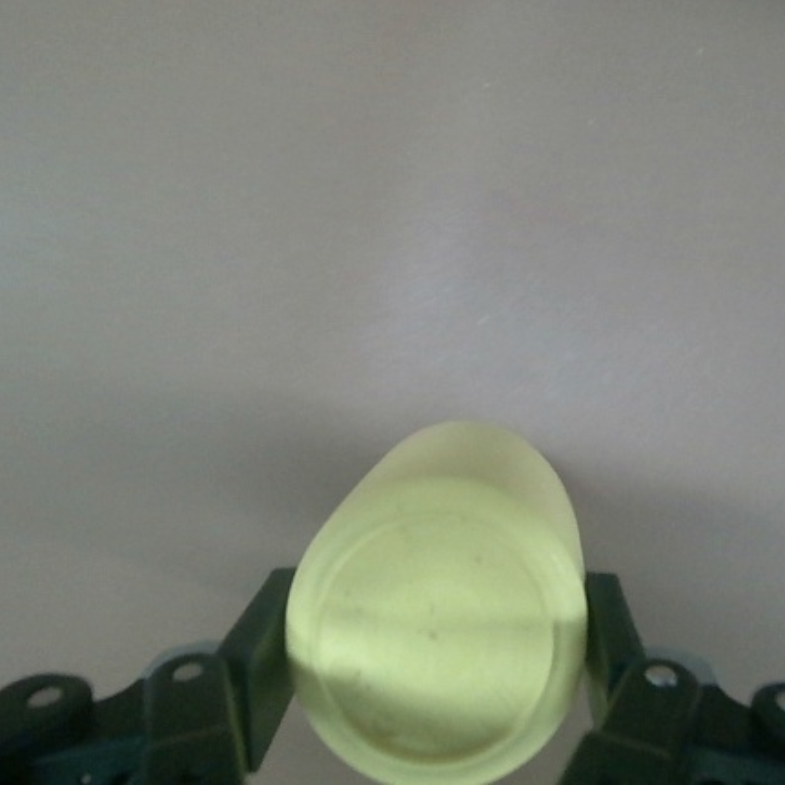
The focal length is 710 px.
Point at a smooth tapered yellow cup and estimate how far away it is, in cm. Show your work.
Location: (438, 611)
Opposite edges: (288, 603), (583, 603)
Size in pixels = 583 − 288 = 295 px
Physical size ≈ 5.5 cm
Depth = focal length × physical size ÷ size in pixels = 710 × 5.5 ÷ 295 = 13.2 cm
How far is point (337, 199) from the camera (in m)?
0.287
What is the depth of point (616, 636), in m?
0.128
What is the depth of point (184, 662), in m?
0.114
